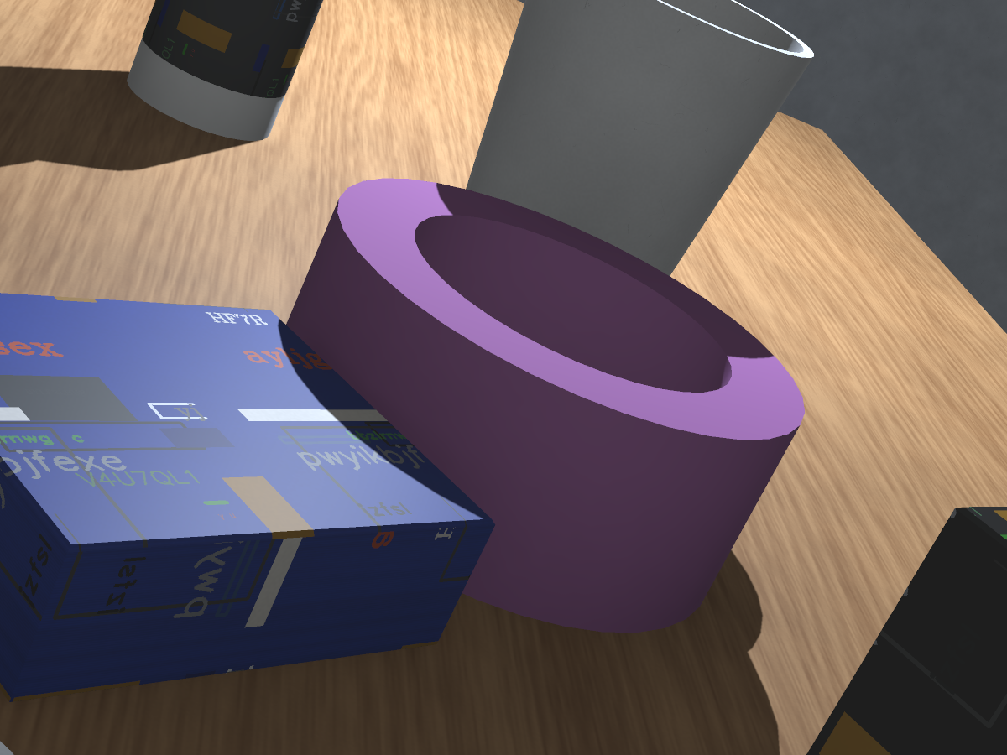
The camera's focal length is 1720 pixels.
Looking through the camera, the cup near (633,115) is about 17.0 inches away.
The image puts the box near (204,502) at a depth of 10.7 inches.
The spot at pixel (361,348) has a depth from the camera of 13.4 inches.
Of the spot at pixel (530,122) and the spot at pixel (290,170), the camera is closer to the spot at pixel (530,122).
Of the spot at pixel (621,573) and the spot at pixel (694,282), the one with the larger depth is the spot at pixel (694,282).
When the spot at pixel (101,372) and the spot at pixel (840,349) are compared by camera distance, the farther is the spot at pixel (840,349).
The cup near (633,115) and the box near (204,502) sit about 7.8 inches from each other.
